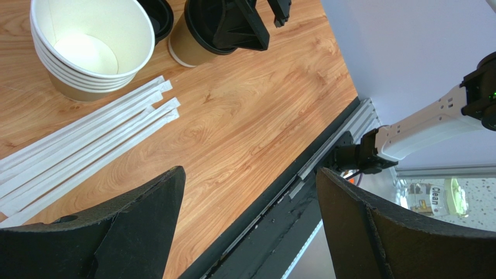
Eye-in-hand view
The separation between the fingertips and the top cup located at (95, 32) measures 0.207 meters.
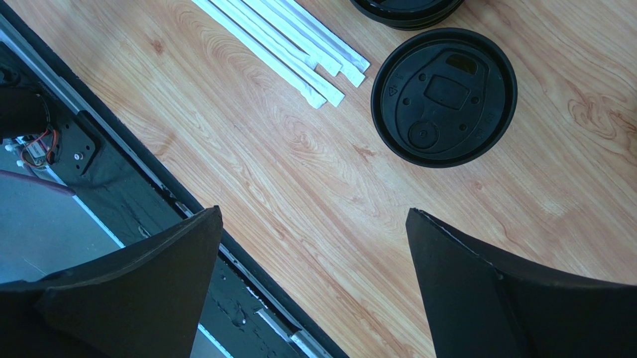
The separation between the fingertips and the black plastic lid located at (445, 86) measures 0.119 meters.
